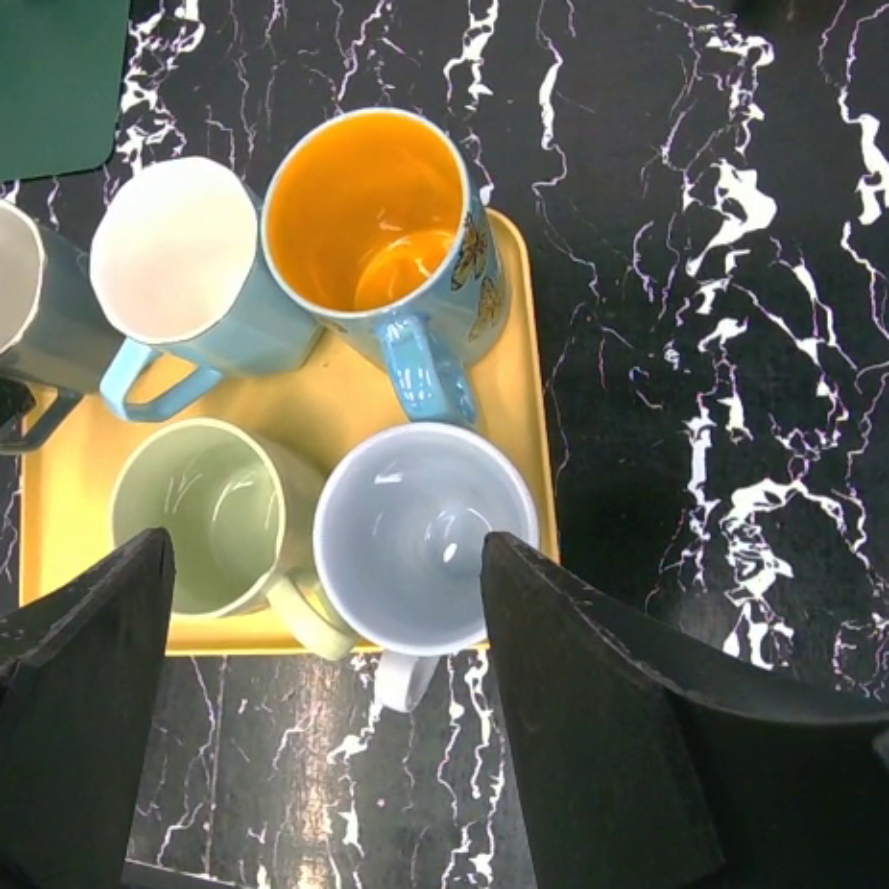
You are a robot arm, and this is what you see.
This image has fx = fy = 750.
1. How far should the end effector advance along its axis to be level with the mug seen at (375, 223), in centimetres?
24.0
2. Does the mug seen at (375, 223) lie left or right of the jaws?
right
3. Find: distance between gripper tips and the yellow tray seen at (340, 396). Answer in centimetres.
25.8
